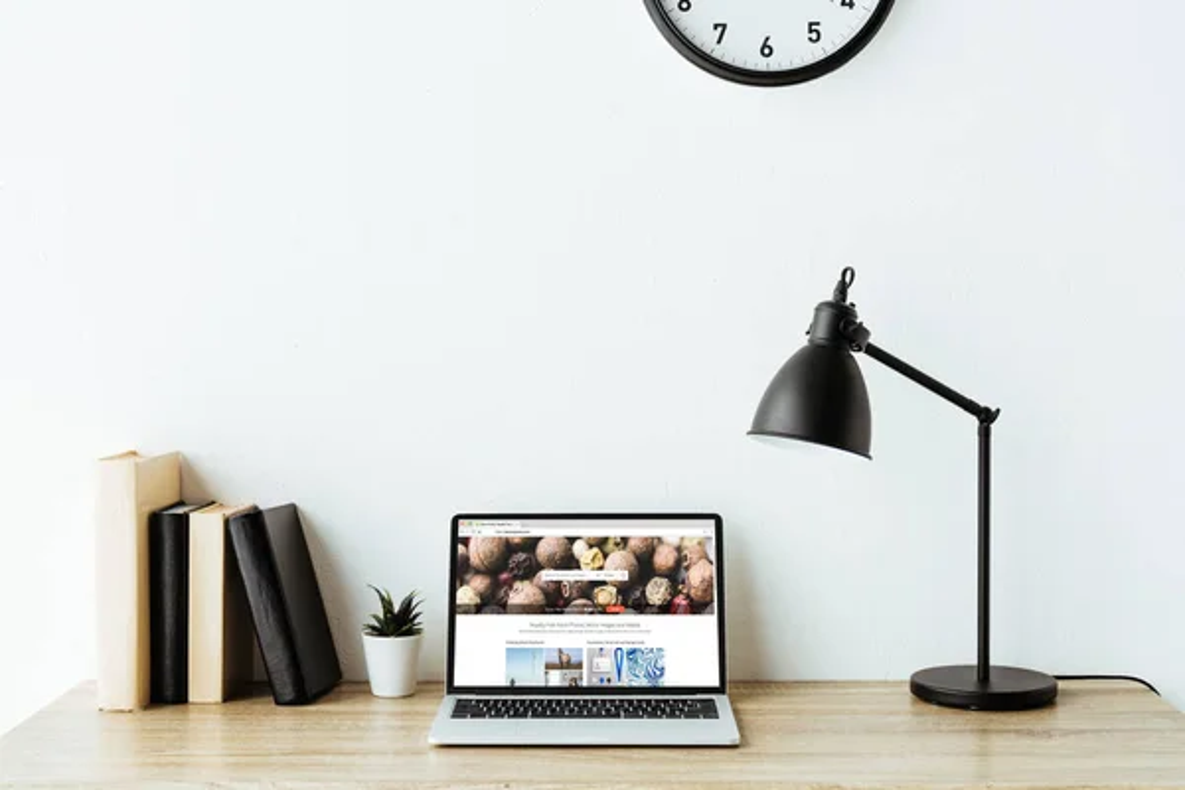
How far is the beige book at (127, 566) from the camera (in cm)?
157.4
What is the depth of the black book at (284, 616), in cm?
159.2
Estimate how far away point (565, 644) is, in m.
1.640
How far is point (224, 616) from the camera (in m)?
1.608
